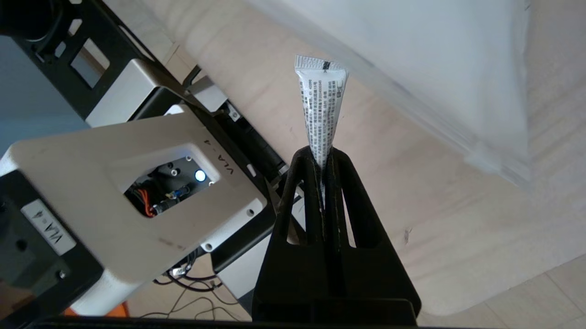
Say the depth of the surface at 427,287. (in centimeters)
21.4 centimetres.

What distance separates the surface at 291,44 from the camera (centimeters)?
20.0 centimetres.

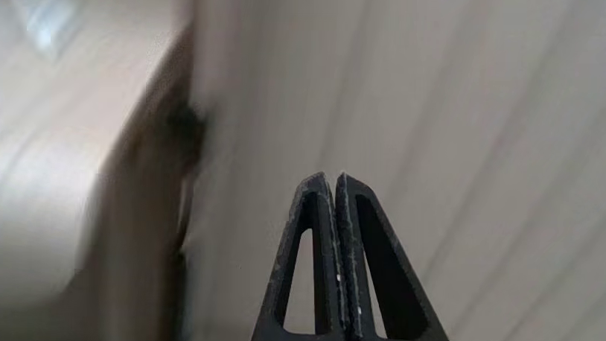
Say the depth of the surface at 495,232. (in centimeters)
82.6 centimetres.

What distance separates the surface at 472,281 from the camera (centimeters)?
91.0 centimetres.

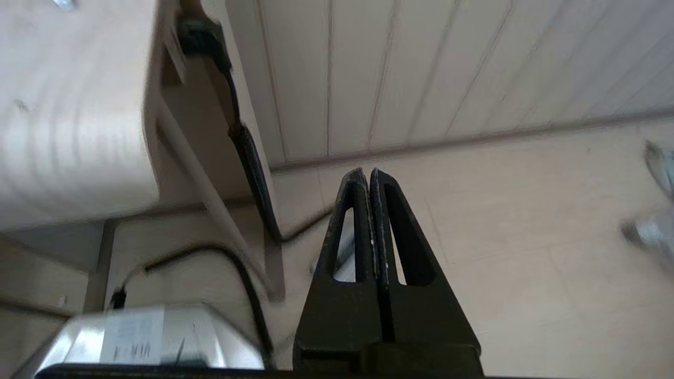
Say the depth of the surface at 346,80. (in centimeters)
79.5 centimetres.

What distance separates the surface at 79,336 from the camera (centimeters)?
62.5 centimetres.

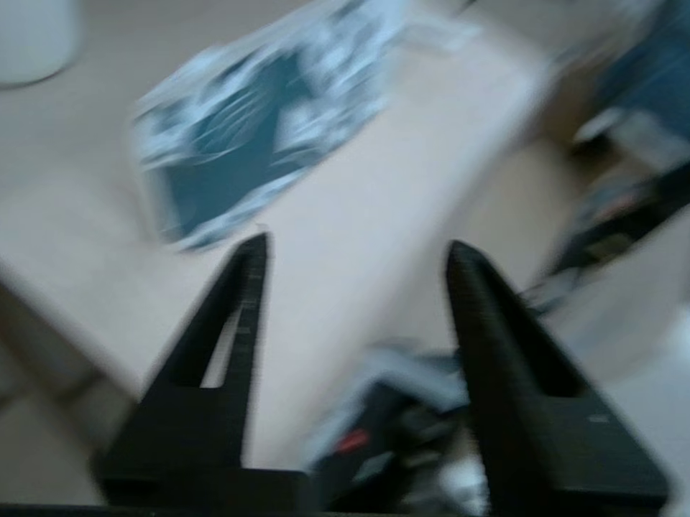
Say the depth of the surface at 57,36. (in centimeters)
27.1 centimetres.

What distance separates the surface at 203,110 from the camera (centimeters)?
19.9 centimetres.

